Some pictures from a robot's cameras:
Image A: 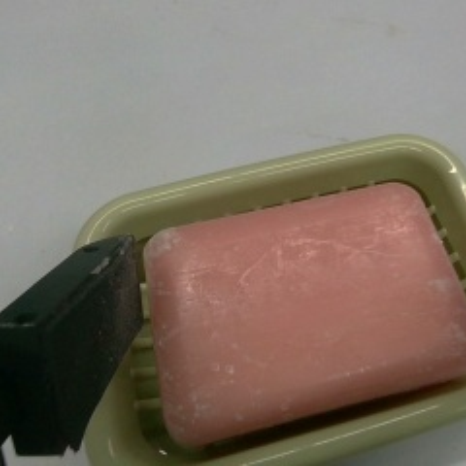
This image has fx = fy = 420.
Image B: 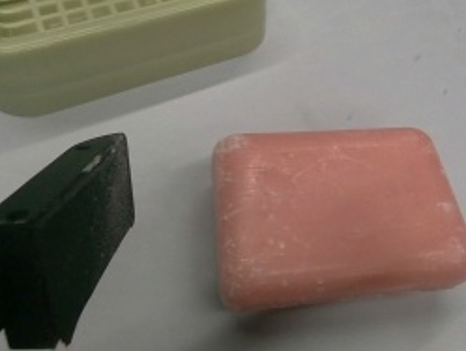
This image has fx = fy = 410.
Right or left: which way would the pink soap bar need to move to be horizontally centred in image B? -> left
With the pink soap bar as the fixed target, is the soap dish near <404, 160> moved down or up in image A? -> down
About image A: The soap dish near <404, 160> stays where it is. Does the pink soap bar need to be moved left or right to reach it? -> right
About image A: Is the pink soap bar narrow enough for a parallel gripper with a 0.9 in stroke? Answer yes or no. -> no
